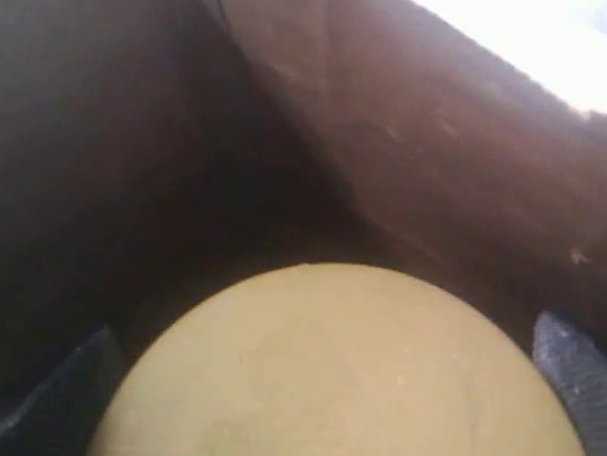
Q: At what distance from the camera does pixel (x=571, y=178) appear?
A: 4.9 in
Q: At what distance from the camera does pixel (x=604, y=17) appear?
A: 20.3 in
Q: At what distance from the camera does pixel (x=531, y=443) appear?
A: 3.4 in
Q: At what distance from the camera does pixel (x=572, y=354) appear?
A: 3.9 in
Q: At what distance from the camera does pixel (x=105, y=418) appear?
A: 3.9 in
